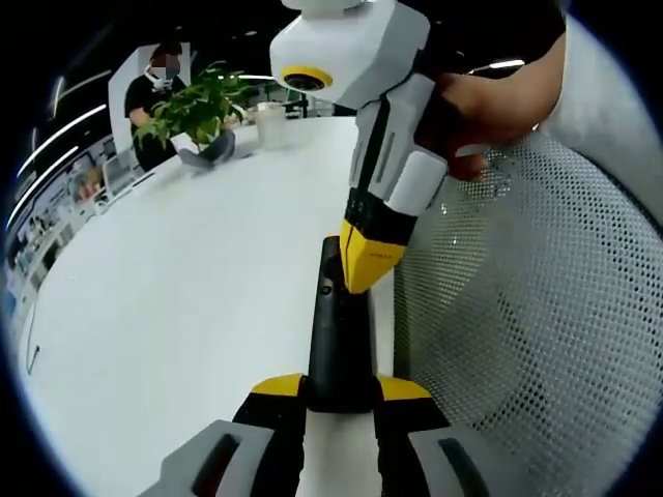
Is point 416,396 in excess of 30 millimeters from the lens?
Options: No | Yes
Yes
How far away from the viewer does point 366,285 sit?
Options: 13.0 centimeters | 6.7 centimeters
13.0 centimeters
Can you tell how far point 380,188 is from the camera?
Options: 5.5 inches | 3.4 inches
3.4 inches
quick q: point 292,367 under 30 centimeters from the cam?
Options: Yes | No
Yes
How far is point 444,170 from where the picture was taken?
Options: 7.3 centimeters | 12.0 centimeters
7.3 centimeters
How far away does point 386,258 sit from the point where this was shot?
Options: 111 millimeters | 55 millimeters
111 millimeters
